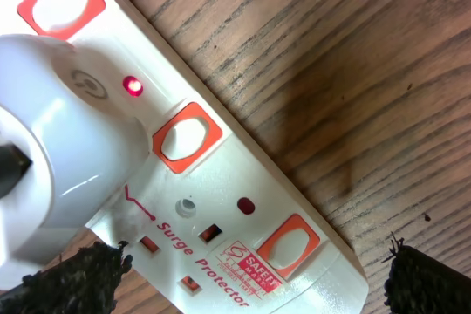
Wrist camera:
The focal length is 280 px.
- required lateral move for the white plug: left
- alignment offset from the gripper's centerline to the strip (centimetres; count right and up as positive): (-0.5, +0.9)
- offset to the red light, gripper frame (centimetres; count right and up and forward as positive): (-3.9, +5.4, +2.0)
- remaining stroke from the gripper tips to the strip (centimetres): 1.1
- vertical aim offset for the white plug, gripper frame (centimetres; count up as positive): +4.7
